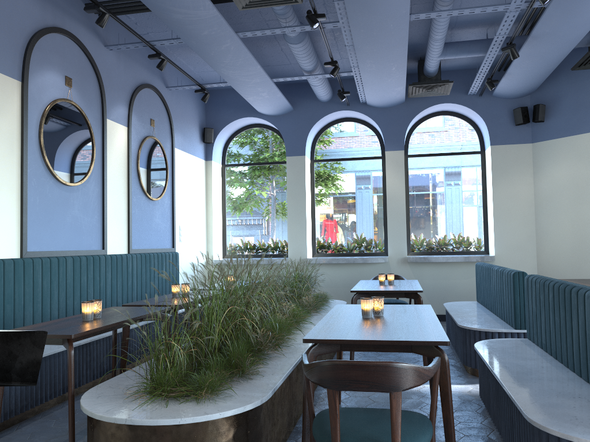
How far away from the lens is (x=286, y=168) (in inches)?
353

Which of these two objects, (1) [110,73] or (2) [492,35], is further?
(2) [492,35]

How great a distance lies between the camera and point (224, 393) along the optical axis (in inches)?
102

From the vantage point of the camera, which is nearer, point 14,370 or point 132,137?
point 14,370

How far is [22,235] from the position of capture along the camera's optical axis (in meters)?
4.38

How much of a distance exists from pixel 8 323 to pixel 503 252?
6.55 meters

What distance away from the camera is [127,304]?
13.7 feet

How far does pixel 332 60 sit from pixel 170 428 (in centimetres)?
499

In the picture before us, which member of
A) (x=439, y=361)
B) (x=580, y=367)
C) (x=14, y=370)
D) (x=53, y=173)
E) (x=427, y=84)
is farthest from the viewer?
(x=427, y=84)

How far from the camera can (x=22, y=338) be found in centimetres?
75

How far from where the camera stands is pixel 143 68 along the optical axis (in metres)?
6.62

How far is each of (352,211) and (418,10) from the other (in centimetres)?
364

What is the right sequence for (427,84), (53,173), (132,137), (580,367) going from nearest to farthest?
(580,367)
(53,173)
(132,137)
(427,84)

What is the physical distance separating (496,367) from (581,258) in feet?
15.9

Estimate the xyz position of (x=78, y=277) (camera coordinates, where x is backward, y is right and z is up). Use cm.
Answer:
(-503, -213, -56)

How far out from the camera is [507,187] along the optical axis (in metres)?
7.76

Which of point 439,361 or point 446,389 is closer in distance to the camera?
point 439,361

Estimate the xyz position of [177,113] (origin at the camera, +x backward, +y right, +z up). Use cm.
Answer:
(-762, -176, 160)

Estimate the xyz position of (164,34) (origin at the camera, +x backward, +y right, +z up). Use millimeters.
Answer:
(-6432, -1643, 2353)

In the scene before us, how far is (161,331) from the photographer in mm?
2641

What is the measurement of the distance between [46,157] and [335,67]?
3.43 metres

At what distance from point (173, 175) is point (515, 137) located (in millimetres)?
5150

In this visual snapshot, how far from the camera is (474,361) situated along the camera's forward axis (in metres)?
4.57
